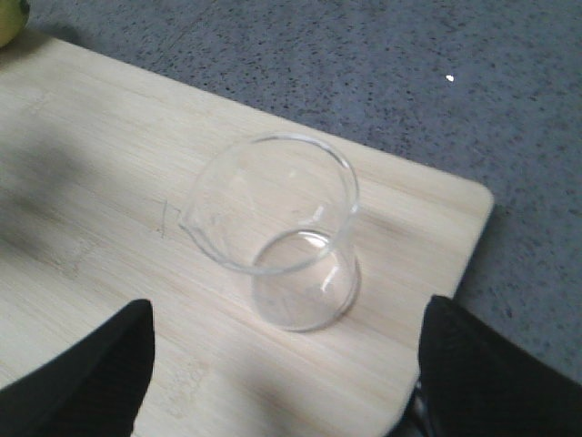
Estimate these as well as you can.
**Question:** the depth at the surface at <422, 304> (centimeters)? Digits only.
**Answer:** 16.4

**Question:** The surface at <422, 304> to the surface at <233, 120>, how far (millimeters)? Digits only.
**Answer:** 129

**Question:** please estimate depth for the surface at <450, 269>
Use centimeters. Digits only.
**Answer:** 16.9

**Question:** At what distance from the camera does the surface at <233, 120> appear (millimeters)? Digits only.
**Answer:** 228

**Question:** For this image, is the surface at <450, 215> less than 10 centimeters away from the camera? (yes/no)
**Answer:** no

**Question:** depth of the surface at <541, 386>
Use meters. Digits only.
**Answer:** 0.073

